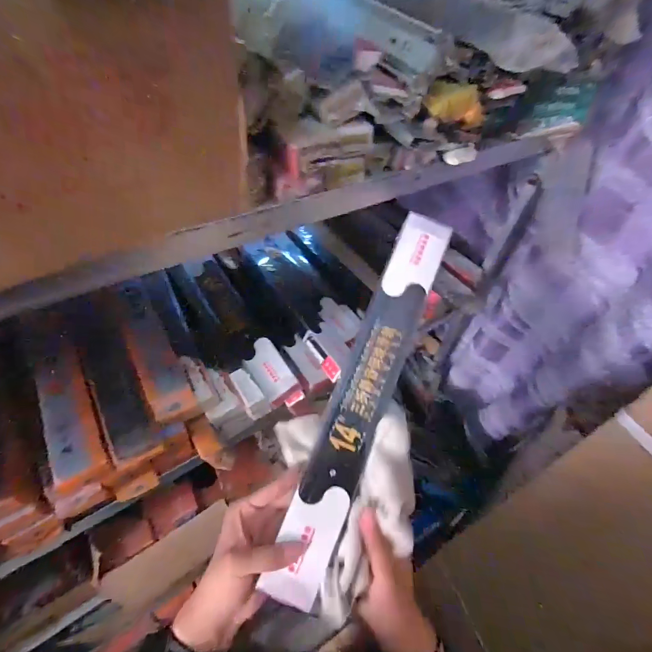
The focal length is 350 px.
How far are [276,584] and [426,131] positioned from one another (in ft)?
1.335

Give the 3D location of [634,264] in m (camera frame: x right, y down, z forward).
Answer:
(0.441, -0.088, 0.505)

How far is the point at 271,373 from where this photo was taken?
474mm

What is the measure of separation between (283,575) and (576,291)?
1.939ft

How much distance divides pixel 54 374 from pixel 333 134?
375 millimetres

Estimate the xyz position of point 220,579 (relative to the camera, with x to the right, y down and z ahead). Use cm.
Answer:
(-8.6, 20.7, 28.9)

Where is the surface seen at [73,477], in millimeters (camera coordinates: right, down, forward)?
(-248, 149, 347)

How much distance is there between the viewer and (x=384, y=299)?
337 mm

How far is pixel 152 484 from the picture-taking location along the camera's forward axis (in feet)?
1.382

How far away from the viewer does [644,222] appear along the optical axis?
478 mm

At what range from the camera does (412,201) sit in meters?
0.777

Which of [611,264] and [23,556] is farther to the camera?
[611,264]

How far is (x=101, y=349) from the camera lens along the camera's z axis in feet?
1.350

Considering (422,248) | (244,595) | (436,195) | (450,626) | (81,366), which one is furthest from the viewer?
(436,195)

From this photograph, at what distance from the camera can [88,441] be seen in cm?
36.3

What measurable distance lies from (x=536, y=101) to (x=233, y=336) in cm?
47.4

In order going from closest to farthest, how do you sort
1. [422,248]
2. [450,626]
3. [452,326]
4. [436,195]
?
[422,248], [450,626], [436,195], [452,326]

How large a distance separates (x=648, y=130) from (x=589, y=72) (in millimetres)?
108

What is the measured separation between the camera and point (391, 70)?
0.287 meters

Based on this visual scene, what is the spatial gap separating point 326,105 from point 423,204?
0.531 metres

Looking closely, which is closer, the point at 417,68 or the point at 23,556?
the point at 417,68

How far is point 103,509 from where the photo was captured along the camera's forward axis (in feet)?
1.398
